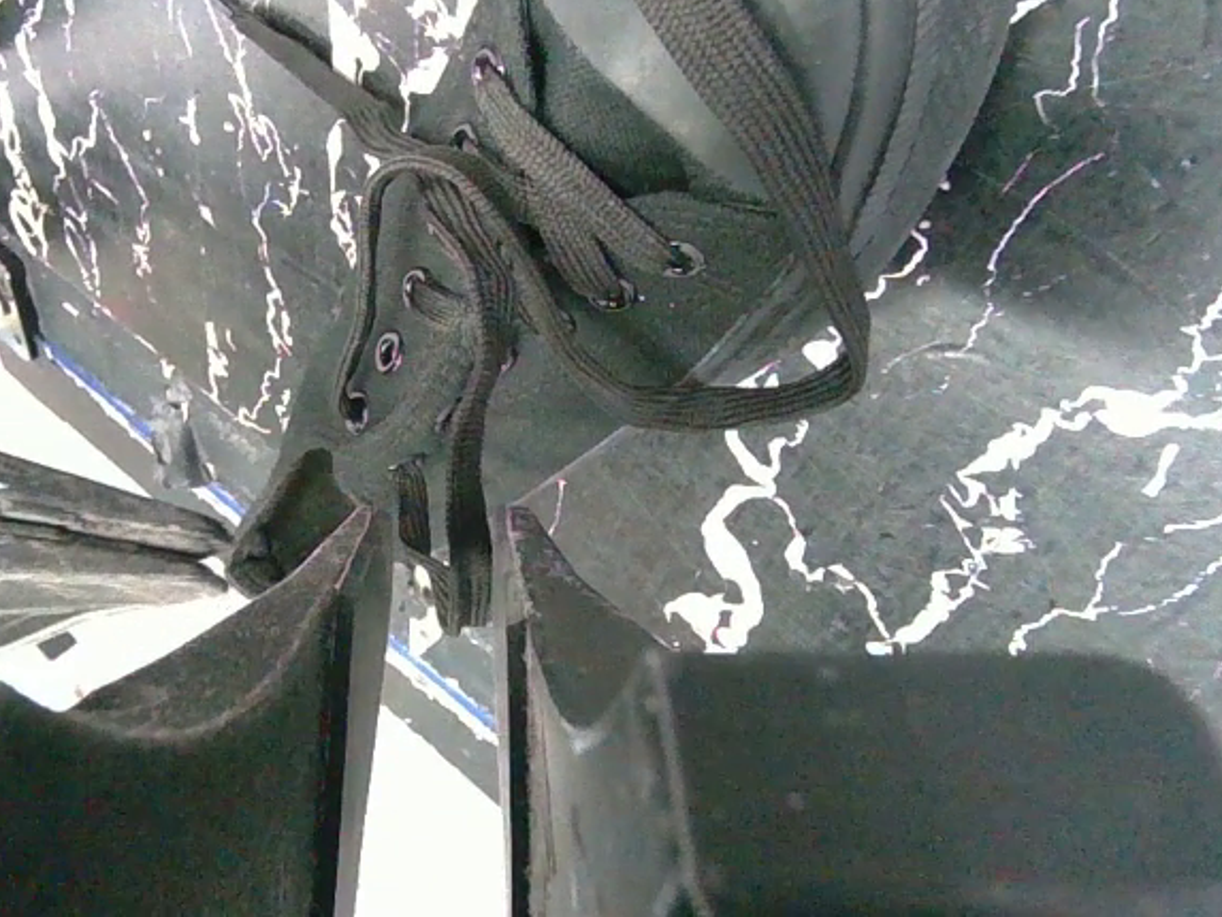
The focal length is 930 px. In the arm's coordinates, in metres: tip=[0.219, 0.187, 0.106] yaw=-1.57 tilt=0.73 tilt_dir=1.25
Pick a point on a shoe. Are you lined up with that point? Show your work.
Shoe: at (651, 186)
Spot straight below the gripper: (612, 382)
Offset right in the picture ≈ 0.004 m
Offset up in the picture ≈ 0.043 m
Picture right, in the arm's axes = (cos(yaw), sin(yaw)) = (cos(-1.57), sin(-1.57)) = (0.001, -1.000)
Picture up, in the arm's axes = (-sin(yaw), cos(yaw)) = (1.000, 0.001)
Move = offset right × picture right + offset up × picture up = 0.004 × (0.001, -1.000) + 0.043 × (1.000, 0.001) = (0.043, -0.004) m
Target = tip + move = (0.219, 0.187) + (0.043, -0.004) = (0.262, 0.183) m
Length of the move = √(0.043² + (-0.004)²) = 0.043 m
Lined up (within 0.02 m)? 0.043 ≥ 0.02, so no
